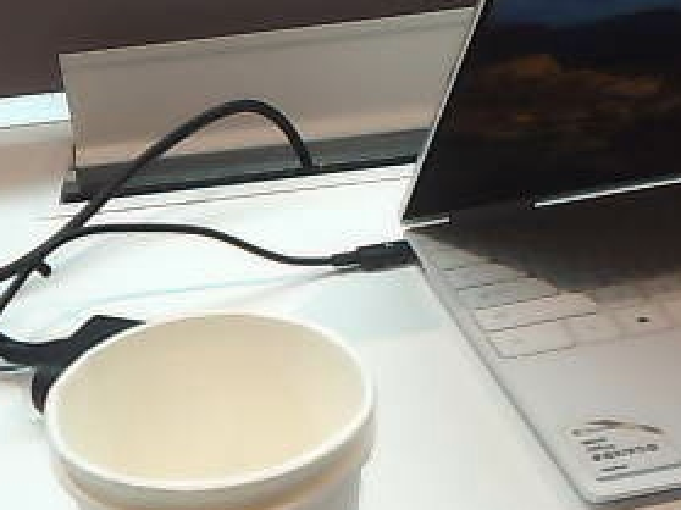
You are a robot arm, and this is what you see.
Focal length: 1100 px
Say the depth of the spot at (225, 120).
about 66.8 cm
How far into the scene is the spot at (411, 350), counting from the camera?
about 43.3 cm
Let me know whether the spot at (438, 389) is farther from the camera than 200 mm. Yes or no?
yes
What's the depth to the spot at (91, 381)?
about 25.7 cm
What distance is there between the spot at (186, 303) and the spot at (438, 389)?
about 12.9 cm
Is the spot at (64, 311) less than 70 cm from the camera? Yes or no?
yes
